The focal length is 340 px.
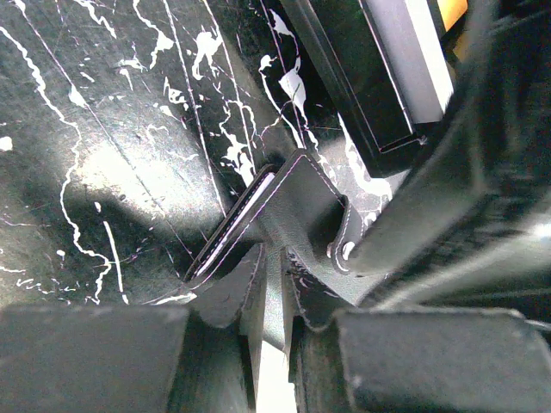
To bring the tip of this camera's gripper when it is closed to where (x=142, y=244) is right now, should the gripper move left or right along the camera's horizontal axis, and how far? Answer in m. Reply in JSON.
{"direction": "left", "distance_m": 0.052}

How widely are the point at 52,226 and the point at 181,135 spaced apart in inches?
2.28

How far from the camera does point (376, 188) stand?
21.6cm

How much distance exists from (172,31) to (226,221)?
3.18 inches

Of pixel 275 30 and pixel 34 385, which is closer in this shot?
pixel 34 385

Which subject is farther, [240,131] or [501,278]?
[240,131]

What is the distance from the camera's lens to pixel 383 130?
157 millimetres

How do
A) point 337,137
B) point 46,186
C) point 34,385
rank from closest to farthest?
1. point 34,385
2. point 46,186
3. point 337,137

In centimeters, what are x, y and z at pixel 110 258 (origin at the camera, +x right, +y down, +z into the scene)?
(-6.4, 1.9, 12.8)

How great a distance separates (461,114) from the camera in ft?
0.34

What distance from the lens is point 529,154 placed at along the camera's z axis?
0.236ft

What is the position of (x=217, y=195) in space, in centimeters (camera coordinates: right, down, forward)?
(-2.7, -0.6, 15.1)

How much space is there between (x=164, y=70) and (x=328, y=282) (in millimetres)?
129

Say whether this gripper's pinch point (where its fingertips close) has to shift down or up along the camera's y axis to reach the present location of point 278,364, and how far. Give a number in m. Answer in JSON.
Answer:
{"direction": "down", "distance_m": 0.062}

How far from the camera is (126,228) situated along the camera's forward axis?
13.0 cm

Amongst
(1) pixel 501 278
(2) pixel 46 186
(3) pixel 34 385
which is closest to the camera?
(3) pixel 34 385

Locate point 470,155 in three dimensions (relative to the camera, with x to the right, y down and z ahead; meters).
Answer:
(0.064, -0.018, 0.110)

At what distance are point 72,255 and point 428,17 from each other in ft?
0.54

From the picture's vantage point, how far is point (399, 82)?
0.494ft

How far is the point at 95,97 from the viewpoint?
4.68 inches

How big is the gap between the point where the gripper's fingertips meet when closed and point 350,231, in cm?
4.6

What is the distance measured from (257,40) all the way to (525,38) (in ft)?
0.34

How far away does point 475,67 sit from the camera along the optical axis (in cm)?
9.7

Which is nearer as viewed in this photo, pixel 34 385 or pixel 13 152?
pixel 34 385

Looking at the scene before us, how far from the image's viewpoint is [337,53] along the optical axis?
14.2cm

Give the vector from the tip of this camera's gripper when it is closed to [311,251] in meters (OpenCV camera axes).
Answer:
(0.019, 0.002, 0.020)
